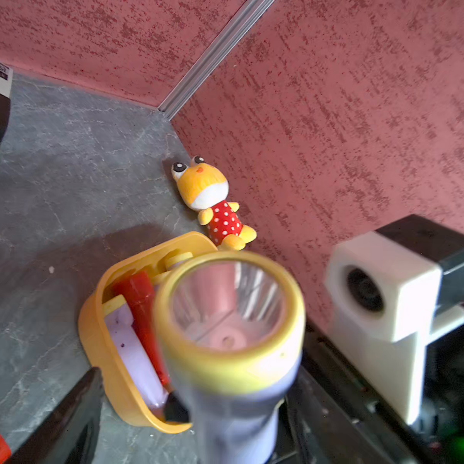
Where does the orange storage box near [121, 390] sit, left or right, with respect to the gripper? left
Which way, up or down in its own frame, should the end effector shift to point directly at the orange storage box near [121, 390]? down
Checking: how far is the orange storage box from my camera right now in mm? approx. 234 millimetres
